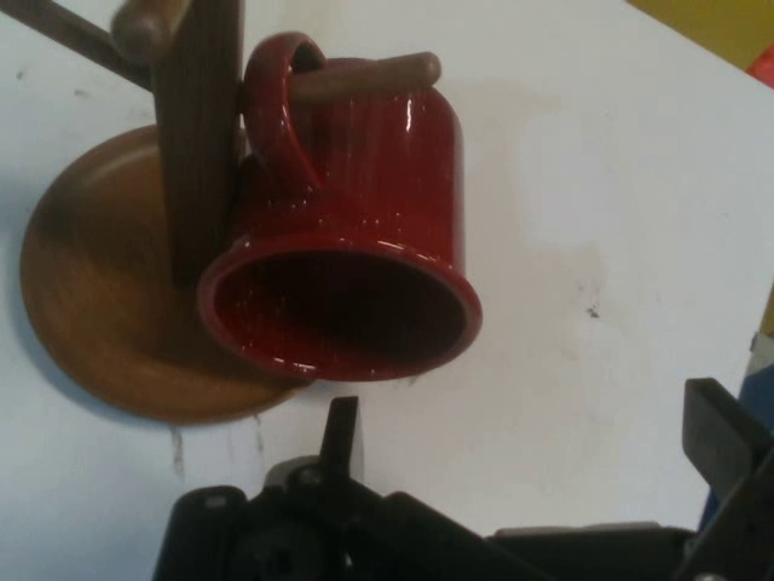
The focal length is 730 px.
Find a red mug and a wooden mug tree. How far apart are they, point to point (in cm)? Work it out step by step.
Red mug: at (336, 283), depth ≈ 30.9 cm
Wooden mug tree: at (125, 233), depth ≈ 32.4 cm
Gap across the image ≈ 9.7 cm
Depth gap = 32.4 - 30.9 = 1.5 cm
Straight-line distance = √(gap across the image² + depth gap²) = √(9.7² + 1.5²) = 9.8 cm
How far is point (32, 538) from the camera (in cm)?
27.1
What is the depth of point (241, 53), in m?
0.200
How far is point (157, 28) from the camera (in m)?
0.115
